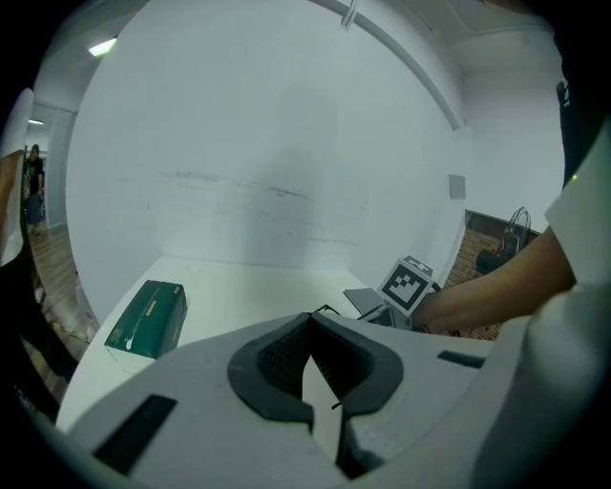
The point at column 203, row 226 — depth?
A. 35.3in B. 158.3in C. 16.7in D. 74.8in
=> C
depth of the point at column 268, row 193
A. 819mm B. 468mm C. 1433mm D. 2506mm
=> B
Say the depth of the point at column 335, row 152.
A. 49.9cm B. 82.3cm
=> A
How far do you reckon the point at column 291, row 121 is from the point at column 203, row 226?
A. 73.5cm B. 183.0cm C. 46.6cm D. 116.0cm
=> C
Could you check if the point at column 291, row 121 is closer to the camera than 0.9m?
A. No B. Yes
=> B
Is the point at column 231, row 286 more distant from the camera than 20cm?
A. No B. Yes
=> B
